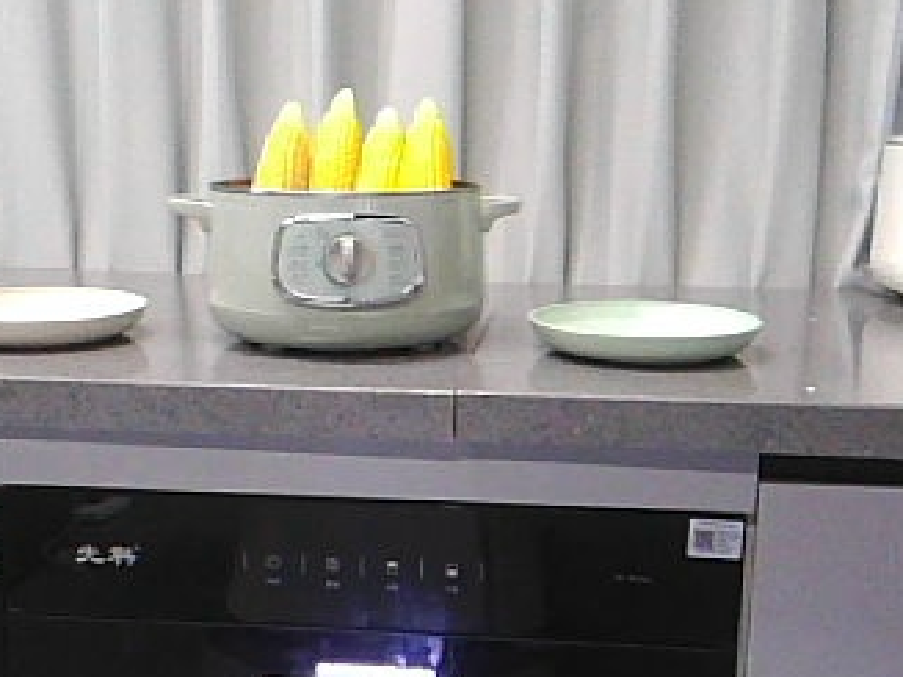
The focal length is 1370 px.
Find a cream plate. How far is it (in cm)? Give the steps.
Location: (608, 341)
Opposite edges: (539, 332), (758, 332)
Span in the image = 758 - 539 = 219 px
True span ≈ 17.6 cm
Distance from the camera = focal length × true span / span in the image = 1370 × 17.6 / 219 = 110.1 cm
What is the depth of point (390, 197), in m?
1.089
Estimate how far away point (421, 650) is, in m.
1.084
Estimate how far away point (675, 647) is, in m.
1.058
